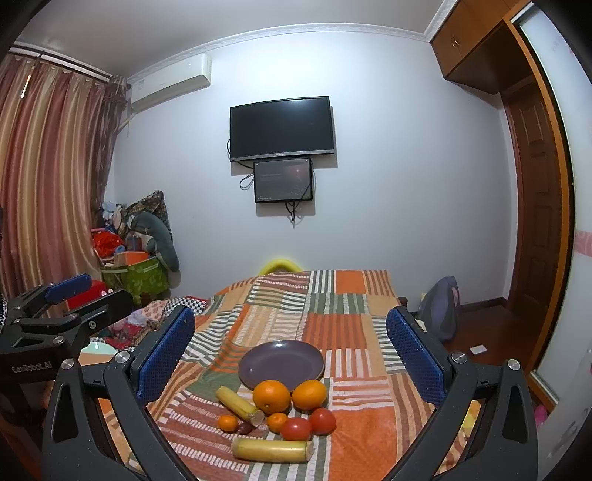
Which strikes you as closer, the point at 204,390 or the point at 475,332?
the point at 204,390

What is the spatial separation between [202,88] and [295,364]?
2038 mm

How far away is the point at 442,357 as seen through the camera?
0.069 metres

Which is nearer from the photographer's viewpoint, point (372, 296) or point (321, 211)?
point (372, 296)

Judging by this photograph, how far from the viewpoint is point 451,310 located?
122.0 centimetres

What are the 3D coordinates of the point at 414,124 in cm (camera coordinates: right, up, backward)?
(93.8, 90.9, -134.9)

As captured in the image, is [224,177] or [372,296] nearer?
[372,296]

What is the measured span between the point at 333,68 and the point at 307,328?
5.841 ft

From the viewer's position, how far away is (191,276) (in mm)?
1770

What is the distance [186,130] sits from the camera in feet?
5.171

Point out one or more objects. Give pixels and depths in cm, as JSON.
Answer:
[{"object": "striped patchwork cloth", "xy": [344, 326], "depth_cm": 63.1}, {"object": "empty purple plate", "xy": [278, 361], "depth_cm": 49.5}]

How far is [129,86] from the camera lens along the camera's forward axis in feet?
4.942

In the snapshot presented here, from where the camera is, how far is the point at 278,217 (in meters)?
1.603

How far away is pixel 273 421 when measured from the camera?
285 mm

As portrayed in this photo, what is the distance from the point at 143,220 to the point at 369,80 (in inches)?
81.70

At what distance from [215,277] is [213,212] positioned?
51.0 cm

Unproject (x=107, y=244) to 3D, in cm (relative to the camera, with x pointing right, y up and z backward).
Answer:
(-144.7, 0.8, -138.9)

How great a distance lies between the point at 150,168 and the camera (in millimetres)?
1667
